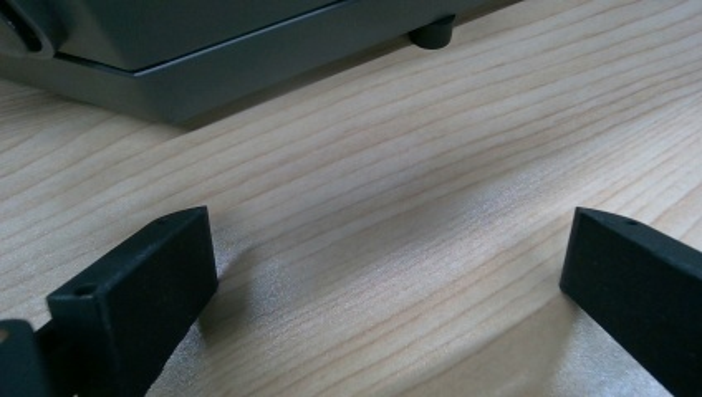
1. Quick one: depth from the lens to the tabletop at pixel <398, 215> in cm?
12.9 centimeters
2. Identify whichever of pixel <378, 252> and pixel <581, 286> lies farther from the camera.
pixel <378, 252>
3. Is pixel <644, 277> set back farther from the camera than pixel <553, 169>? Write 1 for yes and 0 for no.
0
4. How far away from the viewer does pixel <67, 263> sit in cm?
12.0 centimeters
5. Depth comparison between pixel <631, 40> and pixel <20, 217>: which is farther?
pixel <631, 40>
